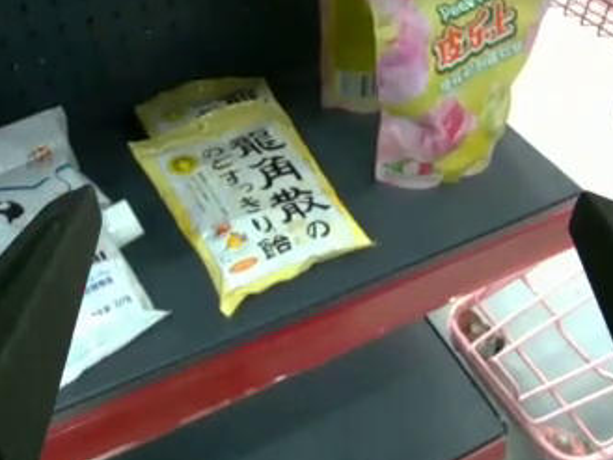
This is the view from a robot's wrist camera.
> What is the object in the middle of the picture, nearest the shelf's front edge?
A yellow and white candy bag
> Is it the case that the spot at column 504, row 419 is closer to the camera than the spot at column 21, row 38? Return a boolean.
false
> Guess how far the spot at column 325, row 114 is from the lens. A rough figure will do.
604mm
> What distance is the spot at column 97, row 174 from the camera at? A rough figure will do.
535mm
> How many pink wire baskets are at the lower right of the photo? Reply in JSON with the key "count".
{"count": 1}
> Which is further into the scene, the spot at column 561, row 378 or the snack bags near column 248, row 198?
the spot at column 561, row 378
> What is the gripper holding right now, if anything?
Nothing
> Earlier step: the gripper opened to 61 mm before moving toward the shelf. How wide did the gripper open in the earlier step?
The gripper opened to 61 mm.
